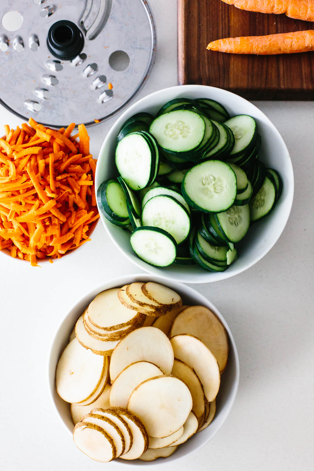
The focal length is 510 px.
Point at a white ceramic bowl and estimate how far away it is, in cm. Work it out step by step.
Position in the image: (267, 156)
Edges: (149, 95), (259, 259)
Span in the image = sqrt((259 - 149)^2 + (259 - 95)^2) = 197 px
Physical span: about 18.5 cm
Depth = focal length * physical span / span in the image = 510 * 18.5 / 197 = 47.9 cm
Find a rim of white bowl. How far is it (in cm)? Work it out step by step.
Position in the image: (202, 275)
Edges: (182, 86), (208, 281)
Span in the image = sqrt((208 - 182)^2 + (281 - 86)^2) = 197 px
Physical span: about 18.2 cm
Depth = focal length * physical span / span in the image = 510 * 18.2 / 197 = 47.1 cm
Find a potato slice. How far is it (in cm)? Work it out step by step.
Position in the image: (198, 362)
Edges: (179, 335), (217, 392)
Span in the image = sqrt((217 - 179)^2 + (392 - 335)^2) = 69 px
Physical span: about 6.5 cm
Depth = focal length * physical span / span in the image = 510 * 6.5 / 69 = 48.0 cm
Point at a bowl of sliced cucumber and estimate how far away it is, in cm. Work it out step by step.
Position in the image: (194, 184)
Edges: (110, 129), (277, 239)
Span in the image = sqrt((277 - 110)^2 + (239 - 129)^2) = 200 px
Physical span: about 18.3 cm
Depth = focal length * physical span / span in the image = 510 * 18.3 / 200 = 46.7 cm
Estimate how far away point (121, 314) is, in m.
0.494
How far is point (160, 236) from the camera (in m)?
0.439
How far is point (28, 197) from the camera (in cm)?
48.7
